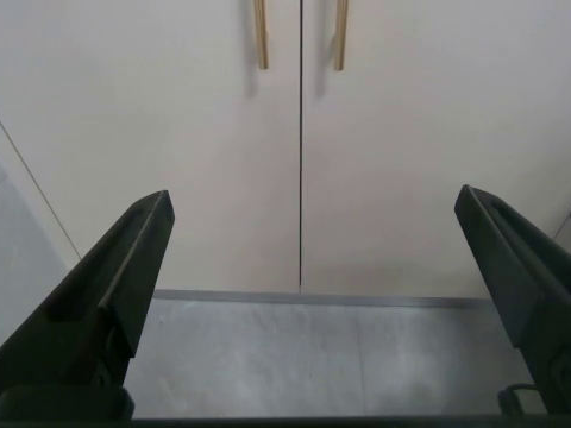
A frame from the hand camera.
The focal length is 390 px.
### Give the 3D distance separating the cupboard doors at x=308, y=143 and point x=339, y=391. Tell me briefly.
About 448mm apart.

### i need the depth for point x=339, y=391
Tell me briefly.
Roughly 677mm from the viewpoint.

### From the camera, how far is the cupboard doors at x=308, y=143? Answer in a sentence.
The cupboard doors at x=308, y=143 sit about 488mm away.

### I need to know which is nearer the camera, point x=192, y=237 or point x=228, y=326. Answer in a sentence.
Point x=192, y=237 is closer.

